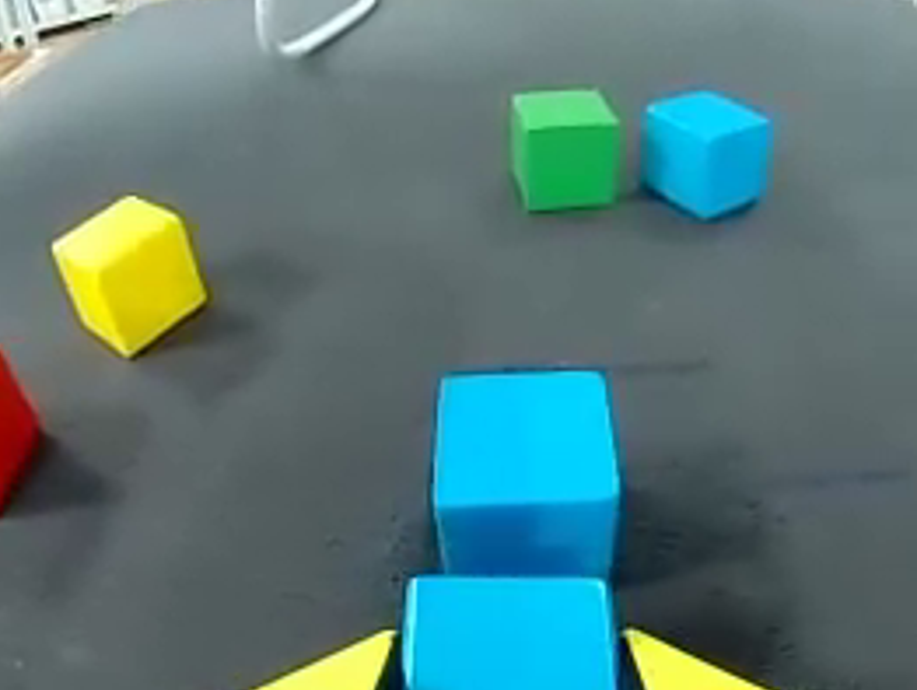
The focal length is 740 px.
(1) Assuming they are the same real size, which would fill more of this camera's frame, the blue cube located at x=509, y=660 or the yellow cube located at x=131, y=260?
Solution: the blue cube
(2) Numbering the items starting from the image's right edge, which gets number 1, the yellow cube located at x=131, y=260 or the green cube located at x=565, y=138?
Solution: the green cube
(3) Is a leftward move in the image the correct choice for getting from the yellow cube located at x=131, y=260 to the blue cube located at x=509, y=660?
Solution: no
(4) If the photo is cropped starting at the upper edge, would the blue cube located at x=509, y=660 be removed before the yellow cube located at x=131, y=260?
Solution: no
